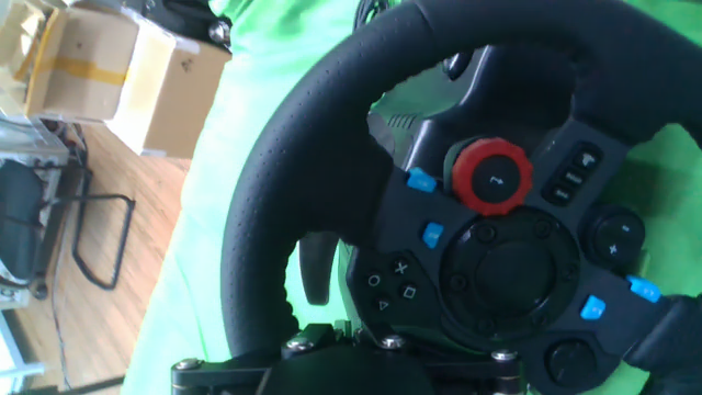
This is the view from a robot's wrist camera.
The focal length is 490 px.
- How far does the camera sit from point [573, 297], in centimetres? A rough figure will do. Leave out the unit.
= 25
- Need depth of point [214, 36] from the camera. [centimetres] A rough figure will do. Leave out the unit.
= 169
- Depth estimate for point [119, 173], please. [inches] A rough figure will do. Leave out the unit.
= 108
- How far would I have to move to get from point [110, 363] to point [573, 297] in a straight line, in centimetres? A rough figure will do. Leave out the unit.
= 300
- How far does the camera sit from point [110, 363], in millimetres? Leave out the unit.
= 2729
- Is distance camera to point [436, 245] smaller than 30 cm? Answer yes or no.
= yes
